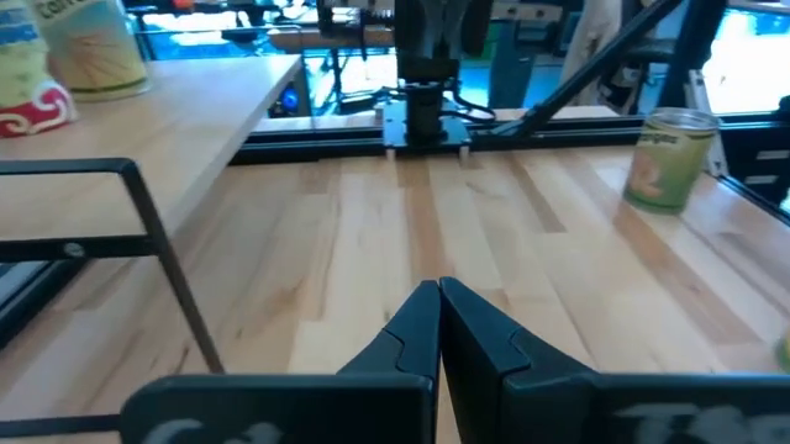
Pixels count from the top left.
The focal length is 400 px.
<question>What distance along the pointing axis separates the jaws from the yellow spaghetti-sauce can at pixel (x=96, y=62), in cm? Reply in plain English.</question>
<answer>The approach-axis offset between the TCP and the yellow spaghetti-sauce can at pixel (x=96, y=62) is 26 centimeters.</answer>
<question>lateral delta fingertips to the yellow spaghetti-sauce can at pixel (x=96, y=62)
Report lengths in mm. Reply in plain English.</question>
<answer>With respect to the gripper tips, the lateral displacement of the yellow spaghetti-sauce can at pixel (x=96, y=62) is 266 millimeters left.</answer>
